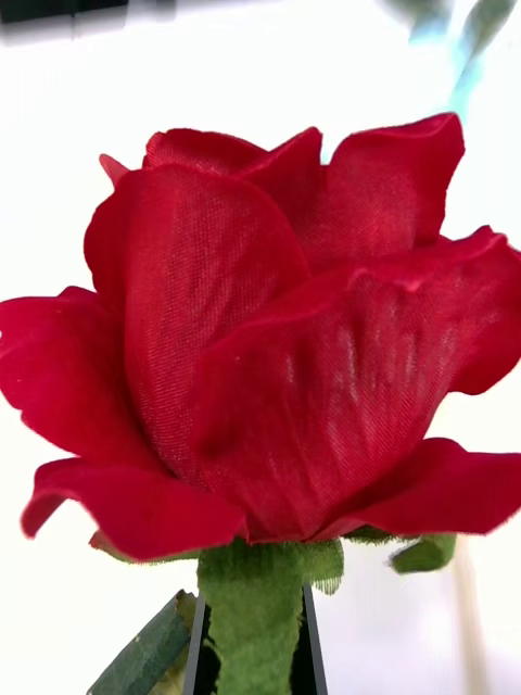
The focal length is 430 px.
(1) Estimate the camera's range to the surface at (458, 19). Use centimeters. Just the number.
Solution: 36.3
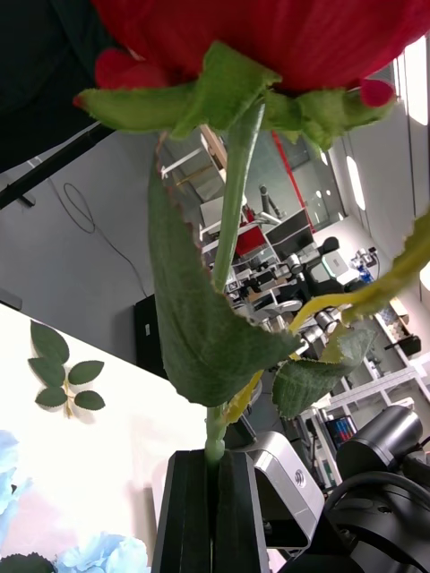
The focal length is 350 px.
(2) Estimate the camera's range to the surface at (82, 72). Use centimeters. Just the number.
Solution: 81.9
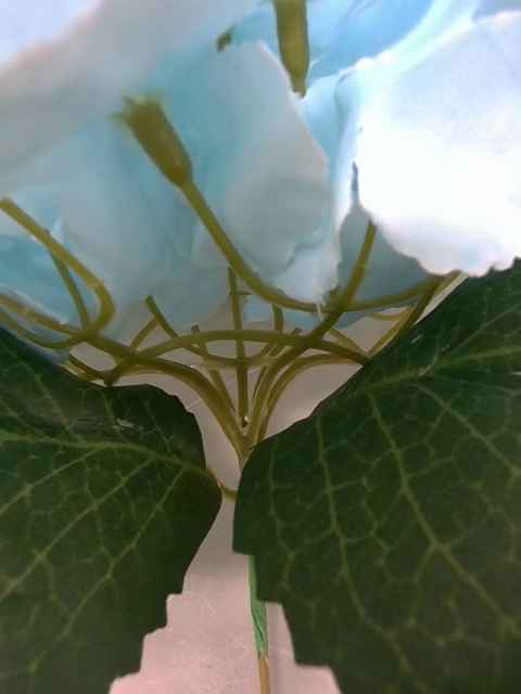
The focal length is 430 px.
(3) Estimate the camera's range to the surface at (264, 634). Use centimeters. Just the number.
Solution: 11.8
